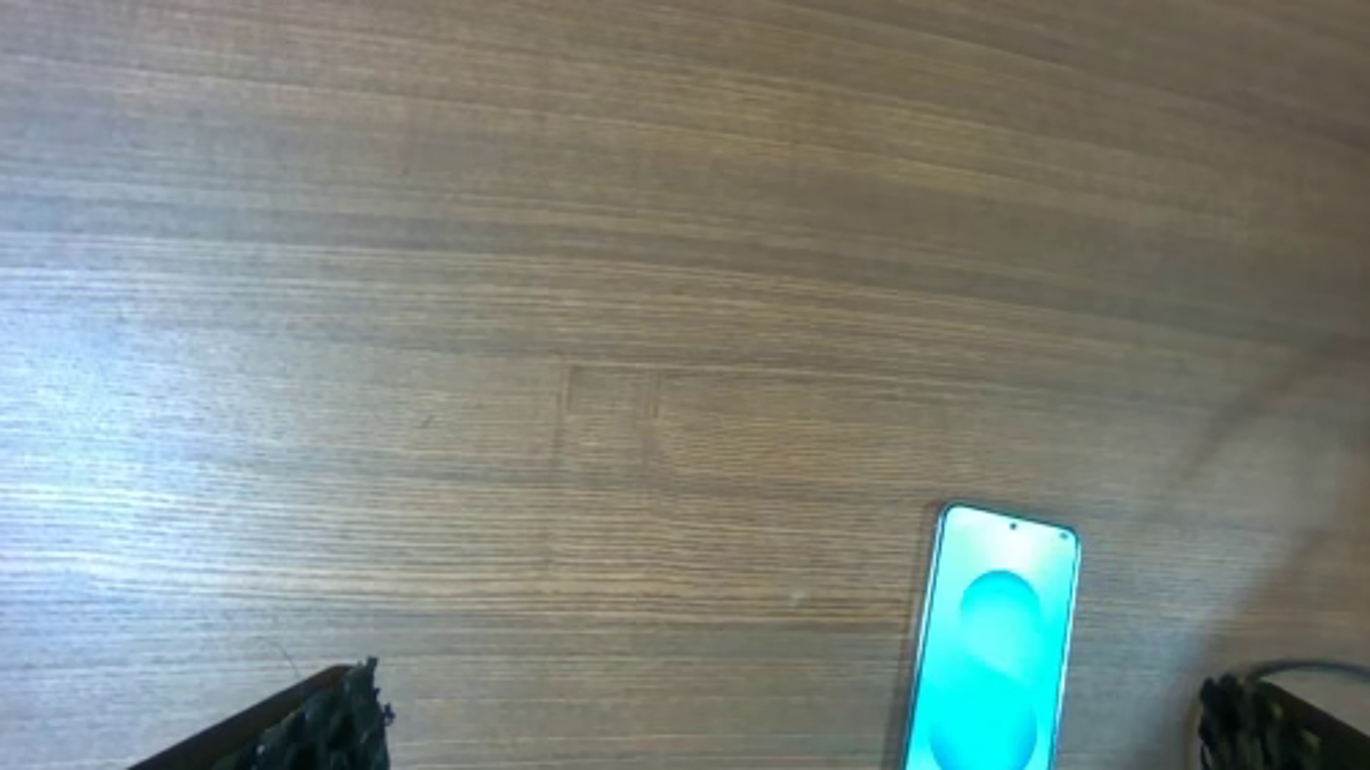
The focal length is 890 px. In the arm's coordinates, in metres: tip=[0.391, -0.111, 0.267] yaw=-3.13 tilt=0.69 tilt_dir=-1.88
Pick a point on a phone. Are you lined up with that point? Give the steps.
Phone: pixel (1002, 591)
Going straight down, the gripper lands at: (633, 615)
Offset right in the picture: about 0.162 m
Offset up in the picture: about 0.011 m
Picture right, in the arm's axes = (cos(yaw), sin(yaw)) = (cos(-3.13), sin(-3.13)) = (-1.000, -0.012)
Picture up, in the arm's axes = (-sin(yaw), cos(yaw)) = (0.012, -1.000)
Move = offset right * picture right + offset up * picture up = 0.162 * (-1.000, -0.012) + 0.011 * (0.012, -1.000) = (-0.162, -0.013) m
Target = tip + move = (0.391, -0.111) + (-0.162, -0.013) = (0.229, -0.124) m
Distance to move = sqrt((-0.162)^2 + (-0.013)^2) = 0.163 m
Lined up (within 0.02 m)? 0.163 >= 0.02, so no
